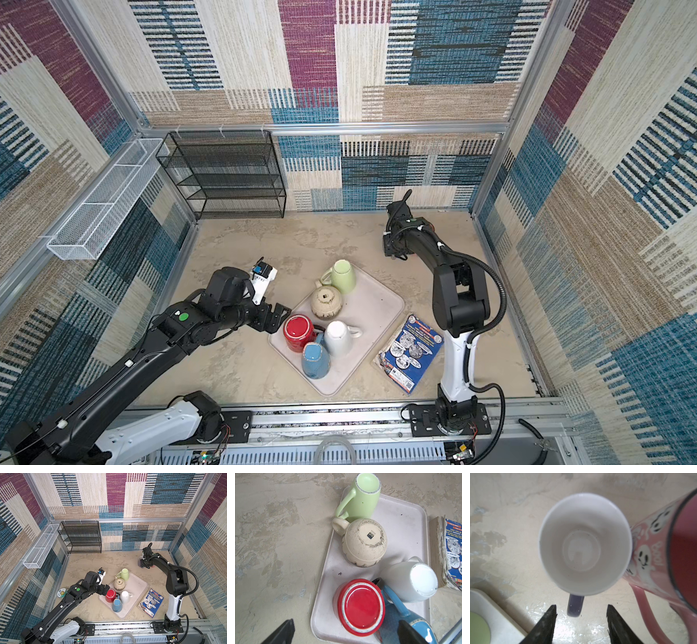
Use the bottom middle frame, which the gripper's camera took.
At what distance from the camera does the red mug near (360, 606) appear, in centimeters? 20cm from the camera.
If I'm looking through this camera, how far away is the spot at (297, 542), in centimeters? That's 29cm.
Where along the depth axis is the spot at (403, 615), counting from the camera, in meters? Somewhere near 0.21m.
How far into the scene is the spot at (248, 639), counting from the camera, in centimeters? About 24cm from the camera.
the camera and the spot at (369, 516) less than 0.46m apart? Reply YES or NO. YES
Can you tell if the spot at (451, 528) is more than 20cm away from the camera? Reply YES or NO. YES
